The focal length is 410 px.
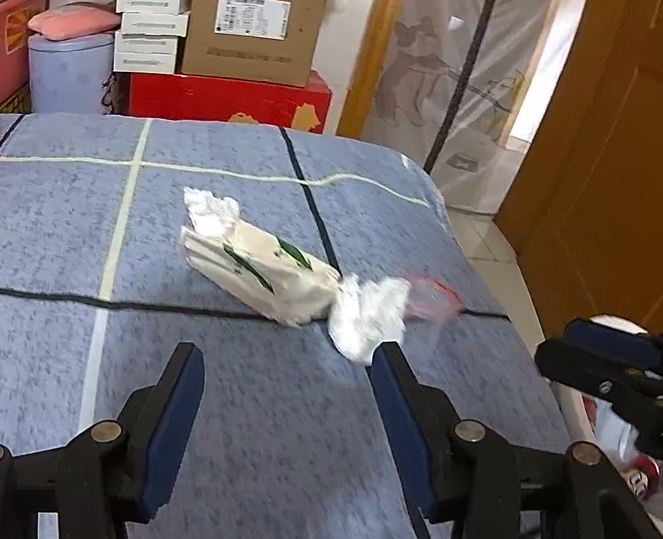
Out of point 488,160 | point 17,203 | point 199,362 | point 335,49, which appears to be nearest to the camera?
point 199,362

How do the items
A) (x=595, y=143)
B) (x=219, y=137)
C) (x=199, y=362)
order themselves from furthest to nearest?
1. (x=595, y=143)
2. (x=219, y=137)
3. (x=199, y=362)

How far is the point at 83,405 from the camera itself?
168 millimetres

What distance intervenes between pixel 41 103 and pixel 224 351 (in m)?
0.712

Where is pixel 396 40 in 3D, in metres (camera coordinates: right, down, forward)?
(0.213, -0.684, 1.102)

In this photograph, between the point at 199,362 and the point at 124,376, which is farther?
the point at 124,376

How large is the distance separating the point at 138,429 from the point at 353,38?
949mm

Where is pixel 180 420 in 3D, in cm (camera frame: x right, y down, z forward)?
(-3.5, 3.7, 9.0)

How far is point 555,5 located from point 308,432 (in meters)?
1.525

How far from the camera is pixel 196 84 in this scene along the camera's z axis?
671 mm

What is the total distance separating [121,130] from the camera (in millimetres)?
371

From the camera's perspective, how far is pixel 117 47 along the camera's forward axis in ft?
1.922

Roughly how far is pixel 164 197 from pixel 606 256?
3.573 feet

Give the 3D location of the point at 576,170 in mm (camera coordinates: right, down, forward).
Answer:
(800, -300, 1136)

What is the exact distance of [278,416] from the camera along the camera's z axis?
0.202 meters

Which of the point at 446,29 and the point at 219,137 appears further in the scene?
the point at 446,29

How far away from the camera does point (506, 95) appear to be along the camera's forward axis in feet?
4.191

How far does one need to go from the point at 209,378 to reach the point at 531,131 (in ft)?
5.137

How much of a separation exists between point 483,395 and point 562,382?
0.090 meters

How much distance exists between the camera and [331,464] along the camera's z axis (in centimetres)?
18.9

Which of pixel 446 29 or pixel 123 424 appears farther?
pixel 446 29

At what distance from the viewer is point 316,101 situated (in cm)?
76.9

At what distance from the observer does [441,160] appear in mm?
1430
